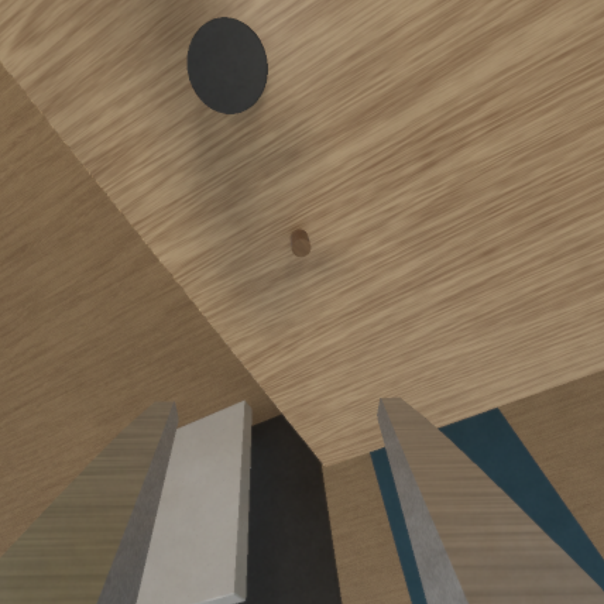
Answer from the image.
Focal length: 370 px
> how far away is the cylinder seen at 299,243 from the camera in this shot
[A] 1.189 meters
[B] 0.375 meters
[C] 2.118 meters
[D] 0.668 meters
B
> how far away is the spot at 569,151 from the camera in this shot
[A] 0.685 meters
[B] 0.383 meters
B
> how far away is the spot at 264,599 from the camera in this shot
[A] 1.243 meters
[B] 0.401 meters
[C] 0.228 meters
[D] 0.706 meters
A
> how far away is the spot at 16,0 from the camera in this shot
[A] 0.085 meters
[B] 0.279 meters
[C] 0.154 meters
B
